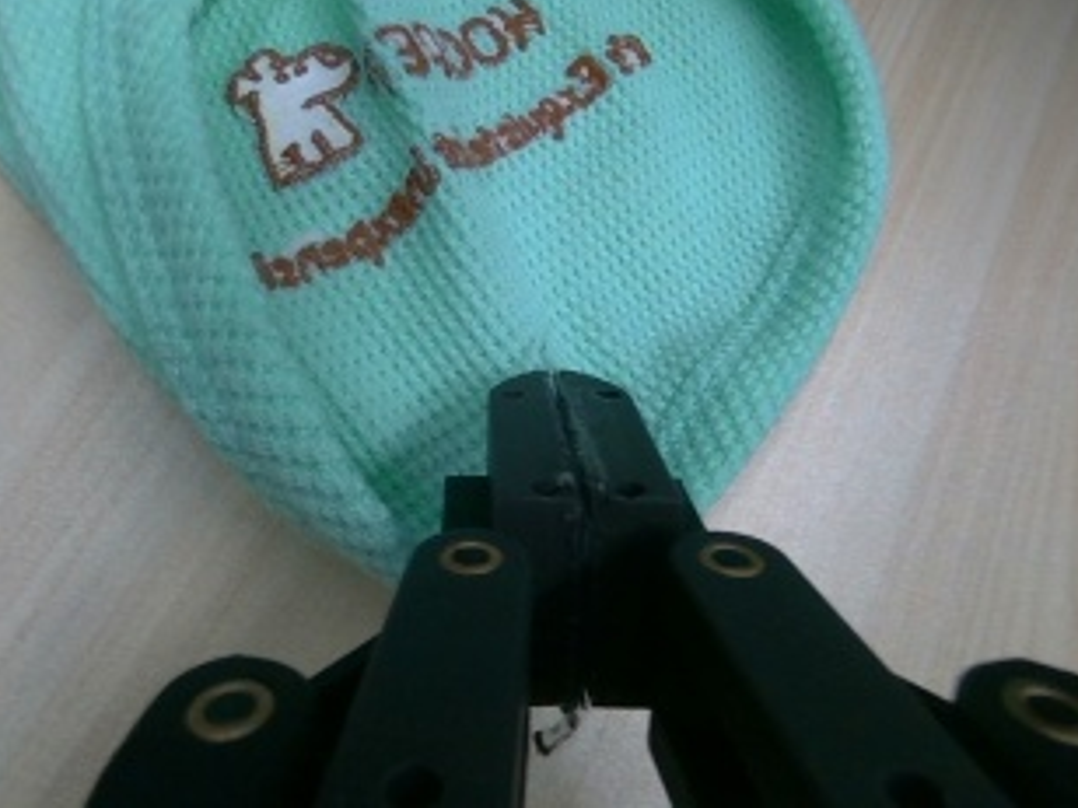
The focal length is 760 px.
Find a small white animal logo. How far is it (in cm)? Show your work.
Position in the image: (292, 113)
Opposite edges: (259, 128), (359, 76)
Span in the image = sqrt((359 - 259)^2 + (128 - 76)^2) = 113 px
Real span ≈ 1.8 cm
Distance from the camera = focal length * real span / span in the image = 760 * 1.8 / 113 = 12.1 cm
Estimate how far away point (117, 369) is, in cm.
10.6
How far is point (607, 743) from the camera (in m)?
0.098
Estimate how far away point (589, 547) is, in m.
0.075
